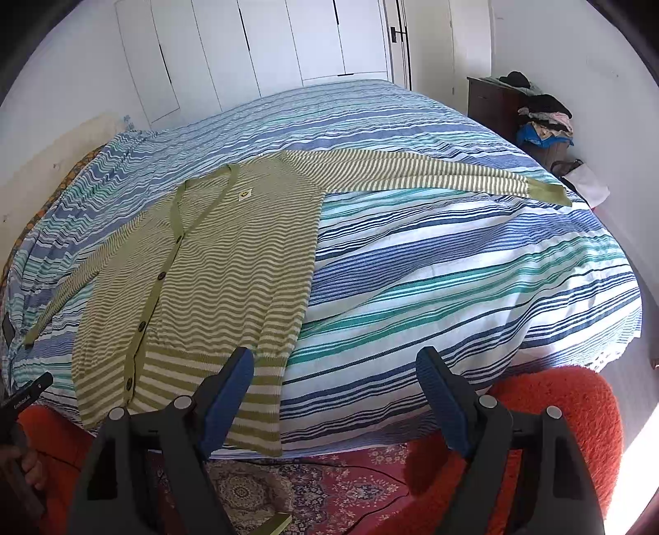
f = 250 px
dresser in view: yes
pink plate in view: no
